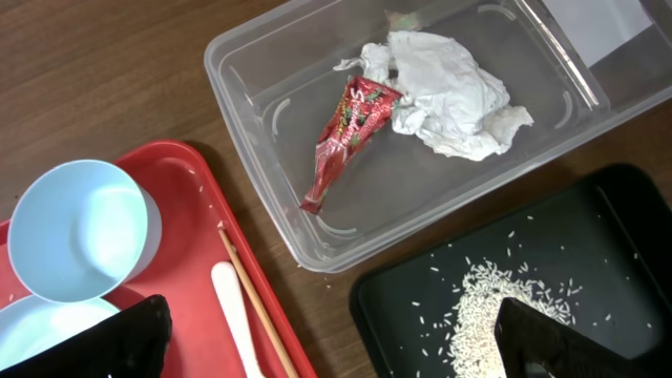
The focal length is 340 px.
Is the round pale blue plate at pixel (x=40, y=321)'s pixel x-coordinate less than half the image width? yes
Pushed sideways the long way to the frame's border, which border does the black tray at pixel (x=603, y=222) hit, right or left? left
